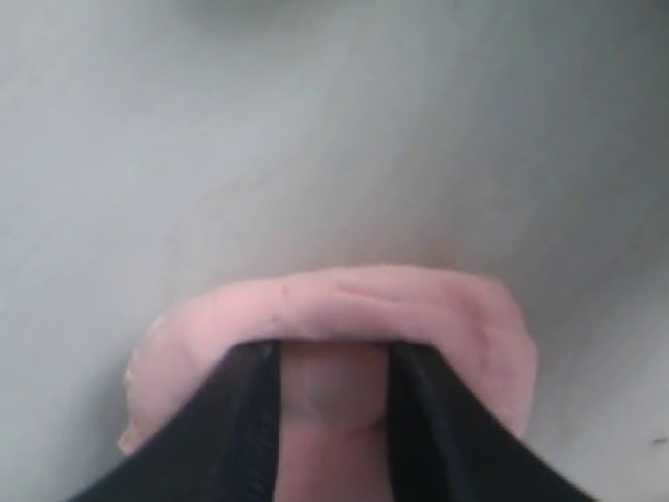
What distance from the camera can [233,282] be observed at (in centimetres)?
12.8

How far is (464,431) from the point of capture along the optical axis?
0.284 ft

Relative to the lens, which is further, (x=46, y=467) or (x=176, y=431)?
(x=46, y=467)

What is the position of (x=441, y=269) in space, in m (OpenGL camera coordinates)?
(0.020, -0.004, -0.131)

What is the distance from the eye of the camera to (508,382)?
120 millimetres

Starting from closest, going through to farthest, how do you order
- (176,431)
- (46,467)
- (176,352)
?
(176,431)
(176,352)
(46,467)

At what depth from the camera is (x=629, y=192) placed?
130mm

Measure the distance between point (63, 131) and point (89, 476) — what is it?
0.066m

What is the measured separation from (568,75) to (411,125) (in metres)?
0.030

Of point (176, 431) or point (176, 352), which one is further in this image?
point (176, 352)

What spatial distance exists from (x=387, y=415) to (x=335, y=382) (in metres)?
0.011

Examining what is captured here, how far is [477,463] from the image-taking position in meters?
0.080

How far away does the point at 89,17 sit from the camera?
113mm

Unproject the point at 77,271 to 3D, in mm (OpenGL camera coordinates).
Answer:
(-46, -4, -125)

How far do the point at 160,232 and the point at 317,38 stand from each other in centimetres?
4.4

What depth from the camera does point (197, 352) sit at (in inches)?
4.52

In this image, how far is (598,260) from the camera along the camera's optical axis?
0.438 feet

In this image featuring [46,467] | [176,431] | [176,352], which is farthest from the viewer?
[46,467]

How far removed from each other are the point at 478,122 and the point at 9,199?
0.084m

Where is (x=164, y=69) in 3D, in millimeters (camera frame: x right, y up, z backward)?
(-29, 31, -116)

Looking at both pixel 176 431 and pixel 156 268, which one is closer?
pixel 176 431

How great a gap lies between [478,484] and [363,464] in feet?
0.173

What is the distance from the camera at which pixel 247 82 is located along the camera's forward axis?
118mm
